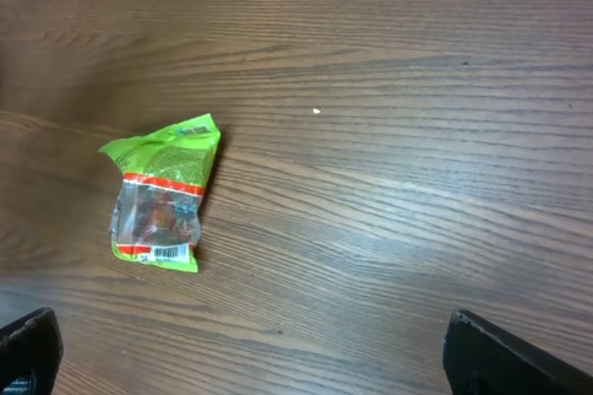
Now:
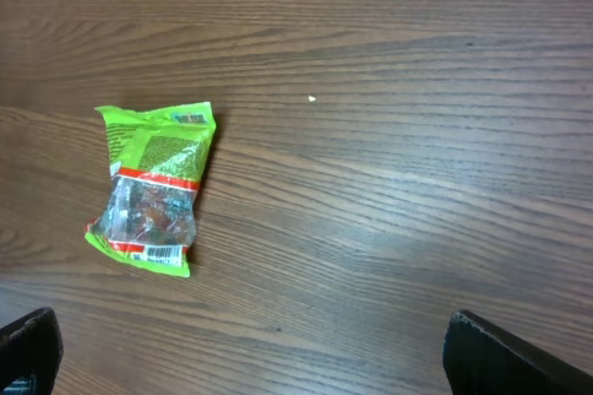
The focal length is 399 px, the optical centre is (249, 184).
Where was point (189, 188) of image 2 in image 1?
[195, 193]
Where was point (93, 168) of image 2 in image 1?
[102, 174]
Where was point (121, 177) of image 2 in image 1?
[128, 182]
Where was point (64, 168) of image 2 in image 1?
[73, 173]
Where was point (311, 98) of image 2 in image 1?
[316, 111]
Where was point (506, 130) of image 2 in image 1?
[499, 143]
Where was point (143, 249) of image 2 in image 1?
[150, 250]
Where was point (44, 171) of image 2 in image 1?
[54, 176]
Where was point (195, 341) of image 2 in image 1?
[198, 344]
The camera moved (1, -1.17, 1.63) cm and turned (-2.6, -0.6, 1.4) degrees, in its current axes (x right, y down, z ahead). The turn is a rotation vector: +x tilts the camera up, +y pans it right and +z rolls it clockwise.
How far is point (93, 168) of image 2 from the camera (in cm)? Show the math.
Match in image 1: (102, 174)
Lens distortion: small
Corrected for the turn = (102, 174) rotated by (2.6, 0.6, -1.4) degrees = (106, 159)
Shift in x = 106 - 93 = 13 px
Pixels from centre = 106 - 249 = -143 px
Depth = (focal length * move right - pixels from centre * move ahead) / shift = (399 * 1 - (-143) * 1.63) / 13 = (399 - (-233.09)) / 13 = 632.09 / 13 = 48.6 cm
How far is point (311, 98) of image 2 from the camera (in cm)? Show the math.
Match in image 1: (316, 111)
Lens distortion: small
Corrected for the turn = (316, 111) rotated by (2.6, 0.6, -1.4) degrees = (319, 90)
Shift in x = 319 - 311 = 8 px, too small to triangulate
Depth ≈ 37.4 cm
